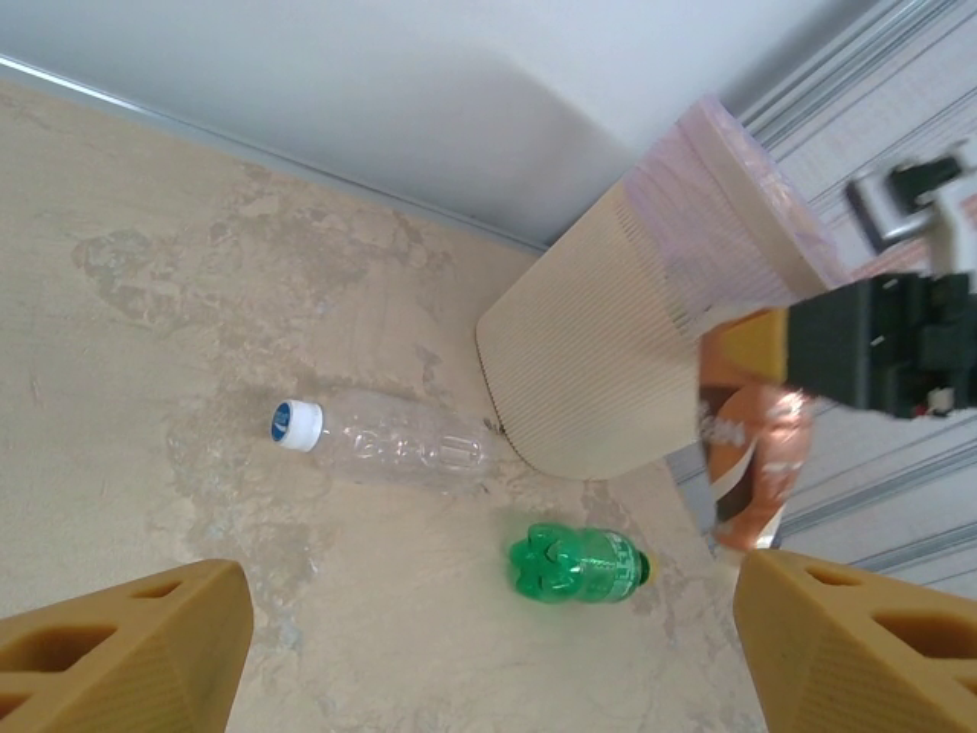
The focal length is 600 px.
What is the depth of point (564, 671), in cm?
46.7
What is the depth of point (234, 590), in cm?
9.0
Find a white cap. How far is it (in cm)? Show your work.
Position in the image: (296, 423)
Edge pixels: (273, 421), (321, 429)
Apparent size = √((321 - 273)² + (429 - 421)²) = 49 px
Actual size ≈ 3.1 cm
Depth = focal length × actual size / apparent size = 600 × 3.1 / 49 = 38.0 cm
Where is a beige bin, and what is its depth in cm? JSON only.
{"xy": [704, 229], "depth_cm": 42.4}
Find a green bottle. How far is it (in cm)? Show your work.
Position in the image: (591, 565)
Edge pixels: (580, 529), (580, 600)
Apparent size = 600 - 529 = 71 px
Actual size ≈ 5.5 cm
Depth = focal length × actual size / apparent size = 600 × 5.5 / 71 = 46.5 cm
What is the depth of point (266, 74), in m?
0.58
